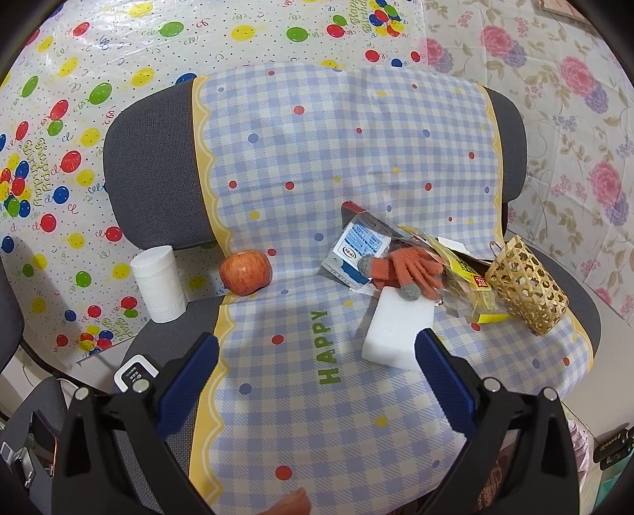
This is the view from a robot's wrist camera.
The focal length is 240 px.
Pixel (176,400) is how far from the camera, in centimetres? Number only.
6.5
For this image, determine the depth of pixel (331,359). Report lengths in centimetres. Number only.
26.3
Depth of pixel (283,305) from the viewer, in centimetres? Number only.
35.0
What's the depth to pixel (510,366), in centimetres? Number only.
20.6
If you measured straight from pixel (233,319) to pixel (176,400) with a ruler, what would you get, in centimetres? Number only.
28.2
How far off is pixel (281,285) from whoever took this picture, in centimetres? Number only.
39.4
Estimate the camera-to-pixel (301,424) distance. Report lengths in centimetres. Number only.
20.5
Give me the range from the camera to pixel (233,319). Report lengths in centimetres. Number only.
33.5
